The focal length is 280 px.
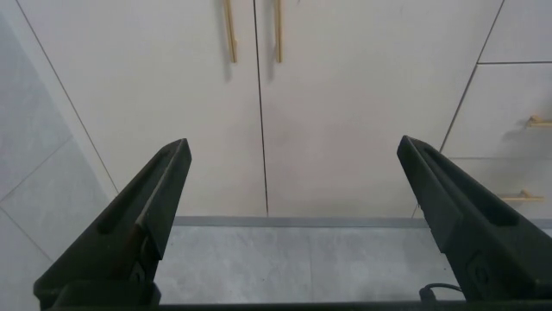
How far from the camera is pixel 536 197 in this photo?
704 millimetres

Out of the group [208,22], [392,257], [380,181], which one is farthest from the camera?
[392,257]

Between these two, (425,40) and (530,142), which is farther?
(530,142)

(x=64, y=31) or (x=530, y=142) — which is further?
(x=530, y=142)

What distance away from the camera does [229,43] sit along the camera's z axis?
0.482 m

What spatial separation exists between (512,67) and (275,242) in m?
0.704

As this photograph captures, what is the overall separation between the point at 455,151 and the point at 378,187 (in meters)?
0.191

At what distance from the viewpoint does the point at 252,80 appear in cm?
54.6

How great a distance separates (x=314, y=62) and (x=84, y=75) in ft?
1.480

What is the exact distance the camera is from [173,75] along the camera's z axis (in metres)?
0.544

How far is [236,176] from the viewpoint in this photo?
27.66 inches

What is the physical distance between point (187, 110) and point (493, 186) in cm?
76.1

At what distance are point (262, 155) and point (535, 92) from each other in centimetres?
56.9

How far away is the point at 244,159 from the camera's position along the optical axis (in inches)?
26.31

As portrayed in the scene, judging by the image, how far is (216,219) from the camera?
0.893m

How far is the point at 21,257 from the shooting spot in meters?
0.528

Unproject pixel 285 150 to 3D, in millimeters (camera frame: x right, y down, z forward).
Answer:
(26, -21, 648)

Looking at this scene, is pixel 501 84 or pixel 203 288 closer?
pixel 501 84

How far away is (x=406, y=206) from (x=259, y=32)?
58.0 cm

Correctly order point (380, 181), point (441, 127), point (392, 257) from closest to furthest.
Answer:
point (441, 127), point (380, 181), point (392, 257)

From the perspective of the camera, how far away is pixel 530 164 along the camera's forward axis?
2.121 feet

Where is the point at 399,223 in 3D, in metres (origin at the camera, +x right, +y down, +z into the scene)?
(0.393, 0.197, 0.865)

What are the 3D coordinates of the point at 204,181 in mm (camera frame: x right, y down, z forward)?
(-176, 56, 718)
